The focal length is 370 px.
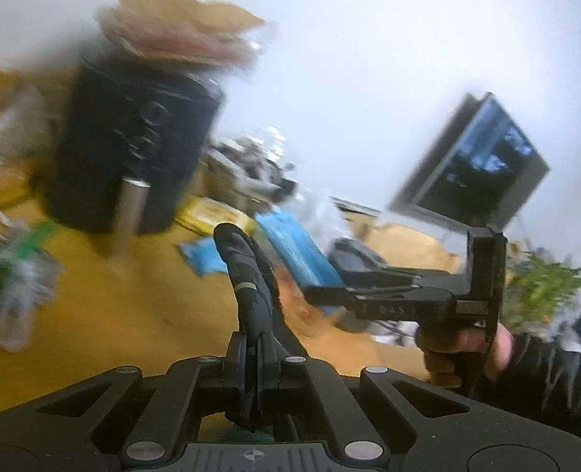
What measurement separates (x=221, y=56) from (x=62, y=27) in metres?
0.494

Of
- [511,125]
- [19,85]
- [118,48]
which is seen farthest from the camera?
[511,125]

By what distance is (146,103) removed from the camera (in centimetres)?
45.6

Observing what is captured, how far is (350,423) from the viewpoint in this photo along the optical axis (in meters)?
0.067

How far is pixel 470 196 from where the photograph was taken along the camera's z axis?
1512 mm

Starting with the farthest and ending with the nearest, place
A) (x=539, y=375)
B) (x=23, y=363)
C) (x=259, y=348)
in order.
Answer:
(x=23, y=363)
(x=539, y=375)
(x=259, y=348)

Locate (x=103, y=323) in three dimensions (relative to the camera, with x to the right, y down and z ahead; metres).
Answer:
(-0.258, 0.120, 0.455)

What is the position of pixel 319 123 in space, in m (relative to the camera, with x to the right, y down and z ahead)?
(0.091, -0.344, 1.093)

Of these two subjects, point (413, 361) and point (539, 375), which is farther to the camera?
point (413, 361)

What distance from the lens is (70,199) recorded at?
0.514 meters

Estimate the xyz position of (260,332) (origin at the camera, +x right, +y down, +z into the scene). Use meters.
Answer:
(-0.011, 0.036, 0.134)

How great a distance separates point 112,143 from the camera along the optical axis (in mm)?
472

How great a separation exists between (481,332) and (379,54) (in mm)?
943

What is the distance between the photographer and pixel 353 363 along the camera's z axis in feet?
2.173

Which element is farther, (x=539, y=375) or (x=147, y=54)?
(x=147, y=54)

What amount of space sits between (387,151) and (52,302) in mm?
1156

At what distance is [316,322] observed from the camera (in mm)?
614

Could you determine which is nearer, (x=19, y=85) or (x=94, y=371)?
(x=94, y=371)

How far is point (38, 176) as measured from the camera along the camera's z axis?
1.905 feet

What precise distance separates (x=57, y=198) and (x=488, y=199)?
171.7 centimetres

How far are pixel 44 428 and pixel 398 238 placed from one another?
35.61 inches

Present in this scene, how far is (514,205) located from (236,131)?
1564 mm

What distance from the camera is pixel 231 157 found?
2.665 feet
